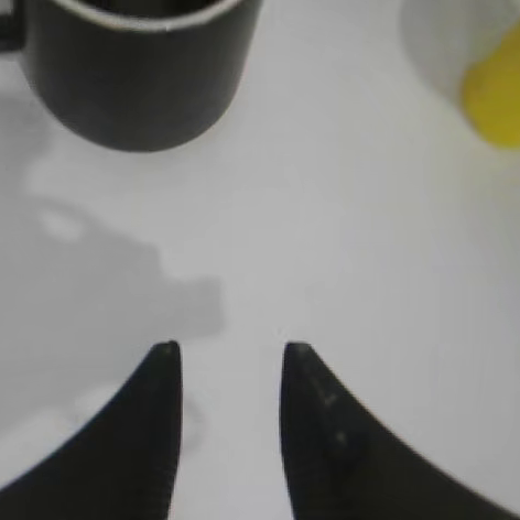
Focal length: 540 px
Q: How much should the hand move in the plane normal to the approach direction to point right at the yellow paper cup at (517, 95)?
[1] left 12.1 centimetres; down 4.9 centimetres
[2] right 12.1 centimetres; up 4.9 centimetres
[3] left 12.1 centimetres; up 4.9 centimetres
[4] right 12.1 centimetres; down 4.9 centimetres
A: 2
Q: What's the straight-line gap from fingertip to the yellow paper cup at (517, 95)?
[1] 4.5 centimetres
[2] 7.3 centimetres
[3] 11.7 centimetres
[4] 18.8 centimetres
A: 4
